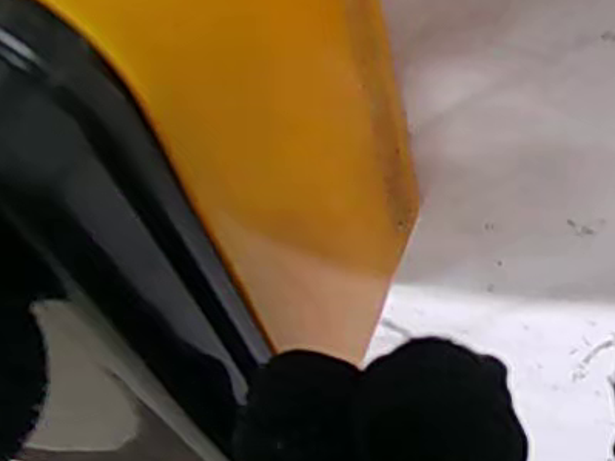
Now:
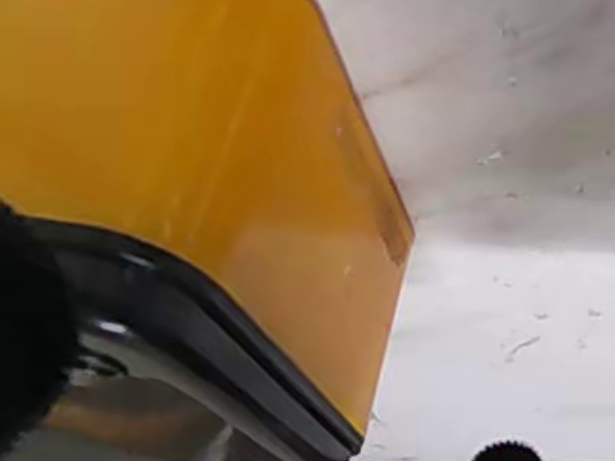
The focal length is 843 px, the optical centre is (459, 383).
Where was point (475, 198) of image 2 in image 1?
[547, 54]
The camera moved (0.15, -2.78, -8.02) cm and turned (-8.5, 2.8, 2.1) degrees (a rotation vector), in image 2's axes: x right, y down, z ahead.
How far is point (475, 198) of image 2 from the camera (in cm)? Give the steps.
Same point in image 1: (547, 54)
Lens distortion: small
Without the rotation = (547, 54) rotated by (8.5, -2.8, -2.1) degrees = (495, -101)
Parallax in y = -101 - 198 = -299 px
Pixels from centre = -101 - 383 = -484 px
Depth = (focal length * move down - pixels from centre * move ahead) / parallax = (843 * (-2.78) - (-484) * (-8.02)) / (-299) = (-2343.54 - 3881.68) / (-299) = -6225.22 / (-299) = 20.8 cm
